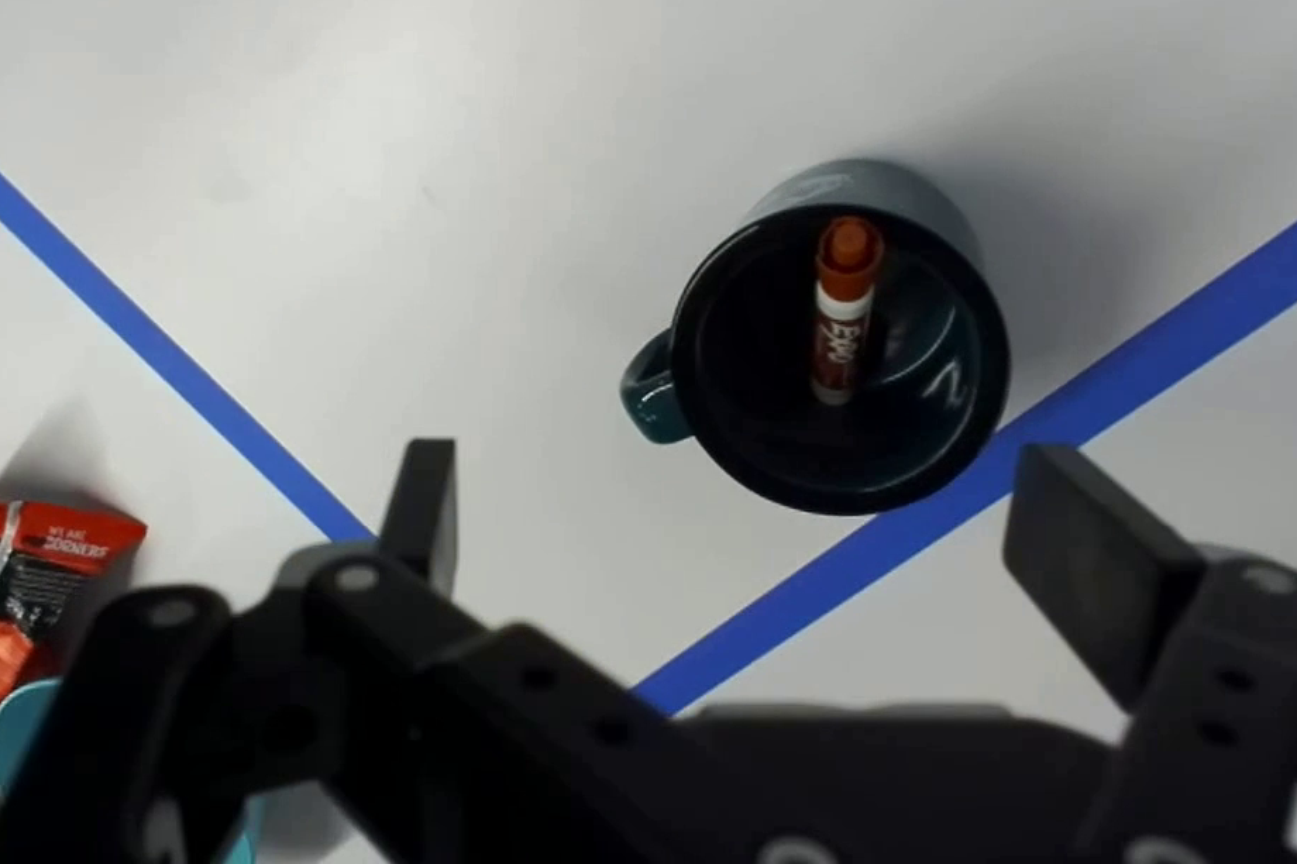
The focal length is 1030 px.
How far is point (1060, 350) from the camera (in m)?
0.388
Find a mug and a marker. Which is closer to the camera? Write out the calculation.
Mug: pixel (842, 460), depth ≈ 35.5 cm
Marker: pixel (847, 255), depth ≈ 29.3 cm
Depths: 29.3 < 35.5
Closer: marker
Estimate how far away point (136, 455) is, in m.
0.571
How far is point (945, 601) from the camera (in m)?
0.444
